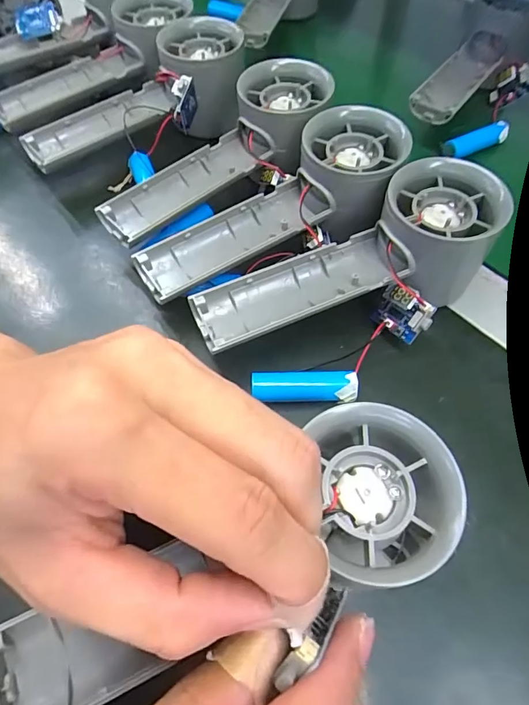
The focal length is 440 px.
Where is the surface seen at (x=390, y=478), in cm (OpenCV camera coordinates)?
(4.4, 4.4, 15.5)

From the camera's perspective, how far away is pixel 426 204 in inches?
8.91

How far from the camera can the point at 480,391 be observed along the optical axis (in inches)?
8.69

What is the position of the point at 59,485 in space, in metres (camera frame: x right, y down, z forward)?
(-0.043, 0.028, 0.093)

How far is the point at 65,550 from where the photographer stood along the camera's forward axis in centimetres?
10.7

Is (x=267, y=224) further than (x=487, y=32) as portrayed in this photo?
No

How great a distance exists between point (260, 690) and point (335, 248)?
18.9cm

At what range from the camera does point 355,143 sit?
0.25 meters

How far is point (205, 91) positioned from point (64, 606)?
29.9 centimetres

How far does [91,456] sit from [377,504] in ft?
0.33

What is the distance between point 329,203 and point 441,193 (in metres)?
0.06

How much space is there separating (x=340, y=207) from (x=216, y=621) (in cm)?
20.6

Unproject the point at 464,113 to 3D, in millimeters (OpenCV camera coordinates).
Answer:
(162, -194, 357)

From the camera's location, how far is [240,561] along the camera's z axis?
3.81 inches

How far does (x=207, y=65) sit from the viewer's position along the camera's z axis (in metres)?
0.28

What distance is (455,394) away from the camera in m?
0.22

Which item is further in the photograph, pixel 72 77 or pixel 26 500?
pixel 72 77

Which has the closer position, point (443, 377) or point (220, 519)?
point (220, 519)

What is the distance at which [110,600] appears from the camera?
0.351 feet

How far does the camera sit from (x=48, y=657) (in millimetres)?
145

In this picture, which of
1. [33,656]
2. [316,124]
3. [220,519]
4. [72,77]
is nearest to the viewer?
[220,519]

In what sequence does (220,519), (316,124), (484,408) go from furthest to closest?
(316,124), (484,408), (220,519)

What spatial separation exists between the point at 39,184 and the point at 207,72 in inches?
5.29
